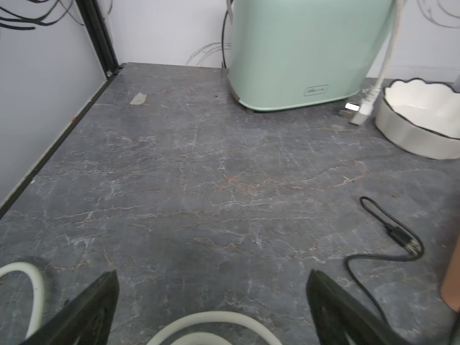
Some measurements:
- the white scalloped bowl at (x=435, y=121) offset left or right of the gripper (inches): 14 right
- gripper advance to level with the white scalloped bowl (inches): 10
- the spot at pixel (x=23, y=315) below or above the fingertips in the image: below
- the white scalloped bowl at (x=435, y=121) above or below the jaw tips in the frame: above
